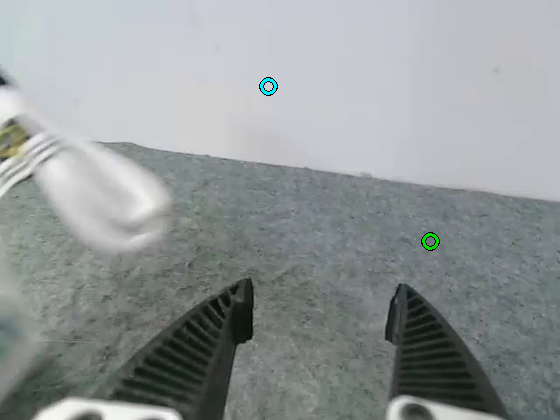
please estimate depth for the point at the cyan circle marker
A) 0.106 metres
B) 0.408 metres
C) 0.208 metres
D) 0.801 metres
B
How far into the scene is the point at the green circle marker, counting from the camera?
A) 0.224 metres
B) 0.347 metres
B
